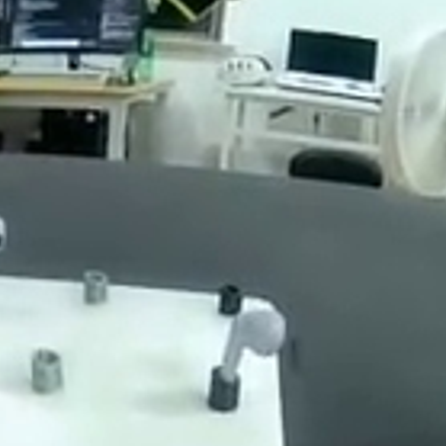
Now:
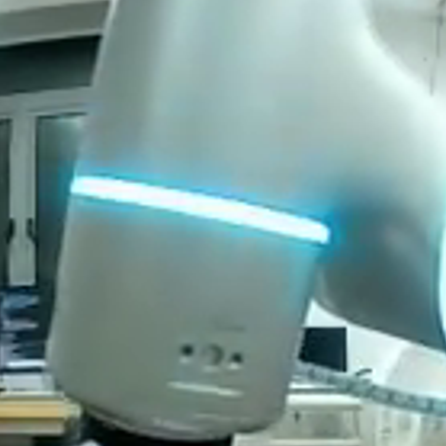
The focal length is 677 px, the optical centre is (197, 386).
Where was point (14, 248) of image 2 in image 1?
out of view
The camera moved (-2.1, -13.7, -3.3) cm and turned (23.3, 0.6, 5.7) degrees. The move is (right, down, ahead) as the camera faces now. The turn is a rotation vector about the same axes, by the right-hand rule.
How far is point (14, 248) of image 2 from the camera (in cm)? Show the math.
In image 1: out of view, so can't triangulate
Depth by eye ≈ 309.3 cm
